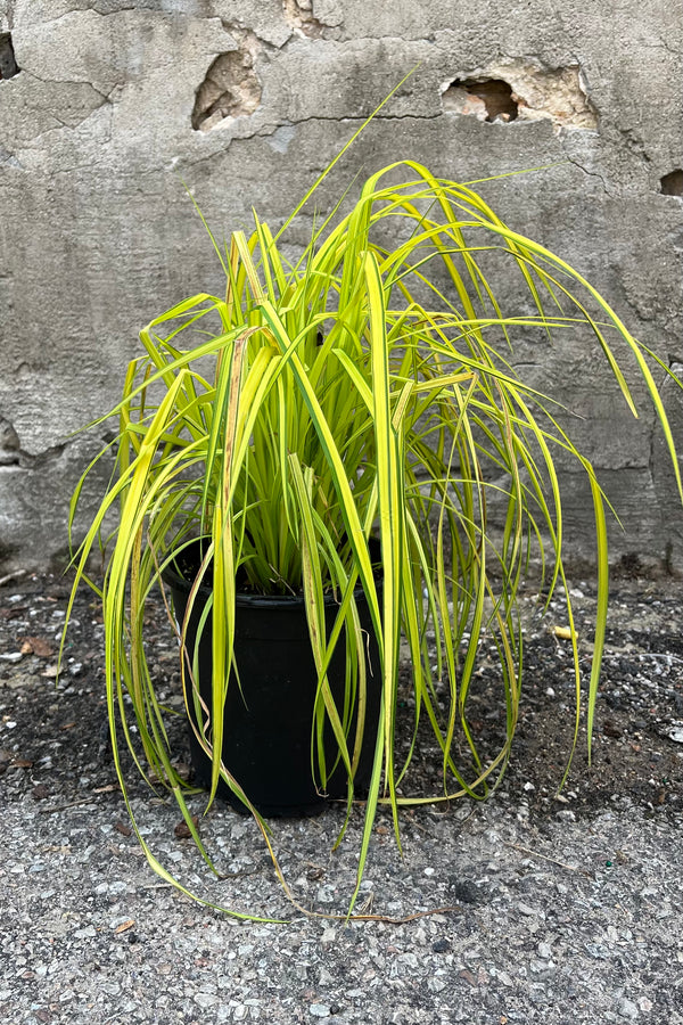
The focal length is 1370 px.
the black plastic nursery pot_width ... 148 mm
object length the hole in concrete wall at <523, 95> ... 143 mm
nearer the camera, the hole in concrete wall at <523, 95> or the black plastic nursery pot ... the black plastic nursery pot
